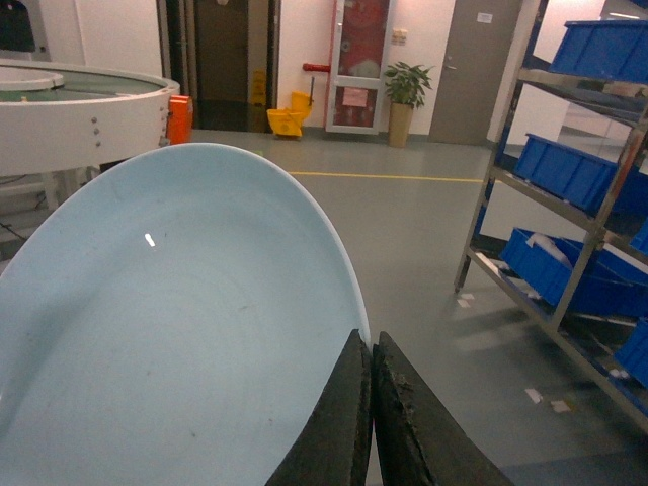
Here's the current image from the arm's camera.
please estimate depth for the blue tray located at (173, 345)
14.7 cm
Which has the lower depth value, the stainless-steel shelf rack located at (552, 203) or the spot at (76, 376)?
The spot at (76, 376)
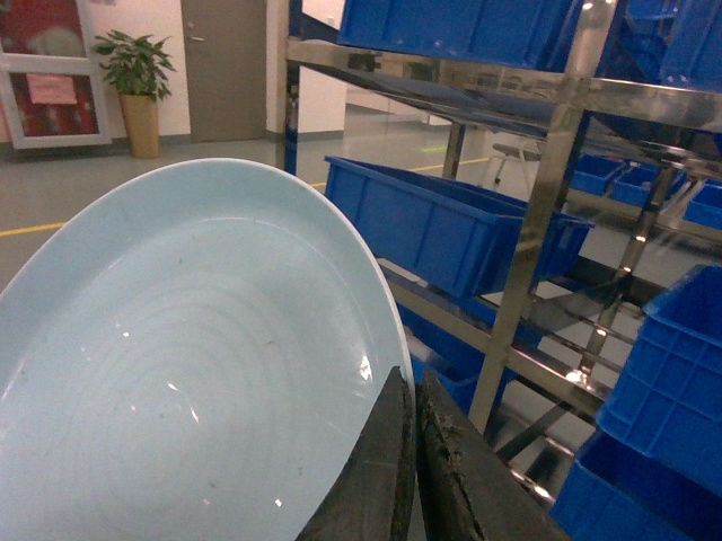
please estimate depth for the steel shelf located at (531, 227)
67.6 cm
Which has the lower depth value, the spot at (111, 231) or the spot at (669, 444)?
The spot at (111, 231)
